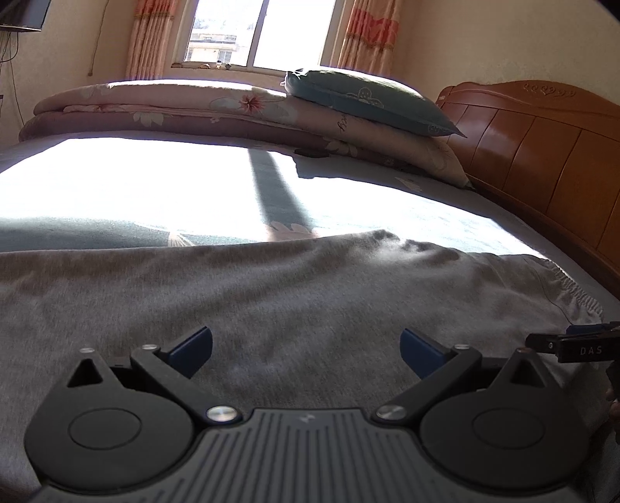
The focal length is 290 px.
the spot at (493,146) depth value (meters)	1.015
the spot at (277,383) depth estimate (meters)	0.149
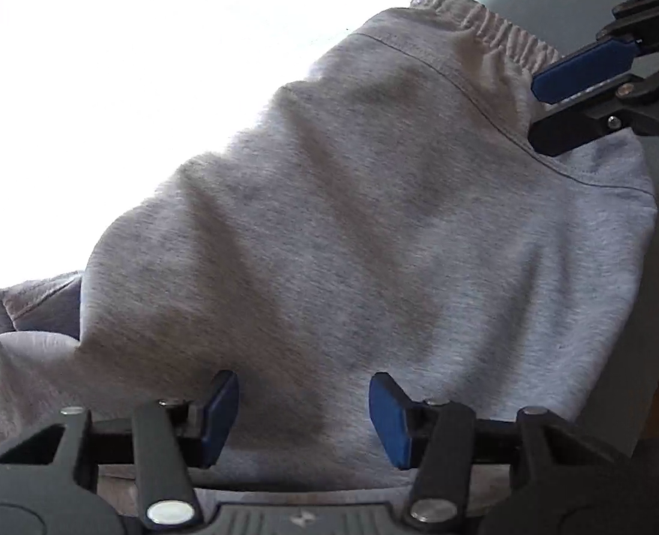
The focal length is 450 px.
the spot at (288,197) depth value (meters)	0.206
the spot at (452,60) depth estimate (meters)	0.252
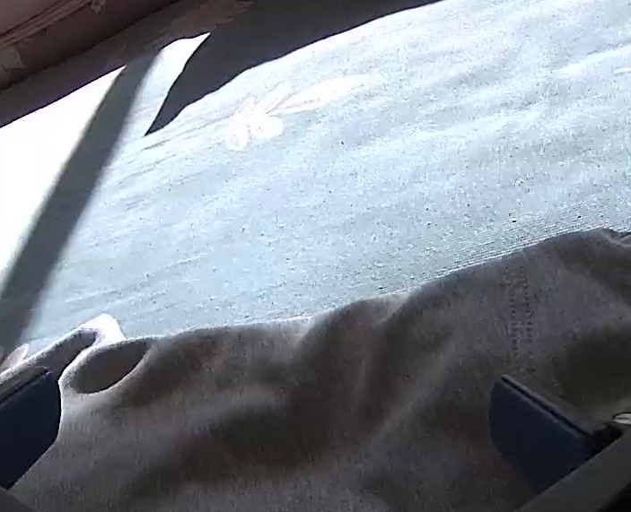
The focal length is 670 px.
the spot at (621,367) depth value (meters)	0.163
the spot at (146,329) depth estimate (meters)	0.341
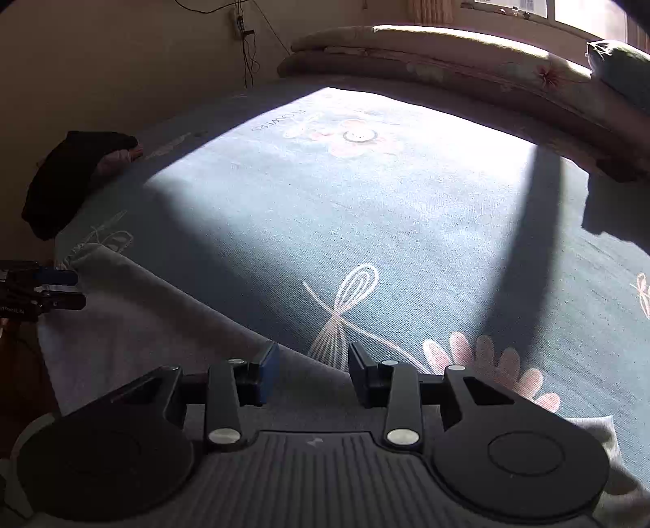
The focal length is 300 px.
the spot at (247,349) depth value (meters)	0.228
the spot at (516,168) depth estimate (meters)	0.373
